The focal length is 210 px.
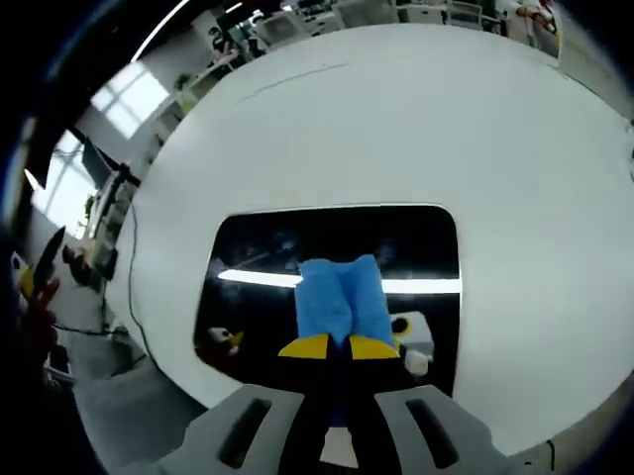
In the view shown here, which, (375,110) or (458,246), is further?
(375,110)

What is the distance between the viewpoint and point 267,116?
0.982 ft

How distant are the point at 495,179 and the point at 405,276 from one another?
0.414 feet

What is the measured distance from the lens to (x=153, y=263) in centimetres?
25.4

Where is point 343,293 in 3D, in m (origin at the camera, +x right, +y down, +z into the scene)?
(0.008, 0.029, 0.117)

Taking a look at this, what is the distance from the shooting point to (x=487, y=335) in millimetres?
98

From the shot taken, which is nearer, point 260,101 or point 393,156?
point 393,156

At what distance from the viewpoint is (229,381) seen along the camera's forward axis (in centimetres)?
13.9

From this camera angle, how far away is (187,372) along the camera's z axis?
156mm

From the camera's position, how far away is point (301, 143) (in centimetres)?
23.0

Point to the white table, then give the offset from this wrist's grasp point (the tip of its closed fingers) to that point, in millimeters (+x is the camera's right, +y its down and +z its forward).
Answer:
(396,119), offset (67, -197, 72)

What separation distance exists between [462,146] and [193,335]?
13.13 inches

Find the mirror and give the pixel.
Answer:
(327, 247)

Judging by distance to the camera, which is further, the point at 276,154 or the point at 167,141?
the point at 167,141

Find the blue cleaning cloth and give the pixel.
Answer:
(342, 301)

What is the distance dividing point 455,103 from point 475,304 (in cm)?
24.1

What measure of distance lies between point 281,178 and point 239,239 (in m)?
0.079

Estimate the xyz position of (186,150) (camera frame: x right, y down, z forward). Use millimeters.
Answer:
(-353, -228, 394)

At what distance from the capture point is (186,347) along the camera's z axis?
169 mm

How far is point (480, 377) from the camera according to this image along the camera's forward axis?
0.289 feet
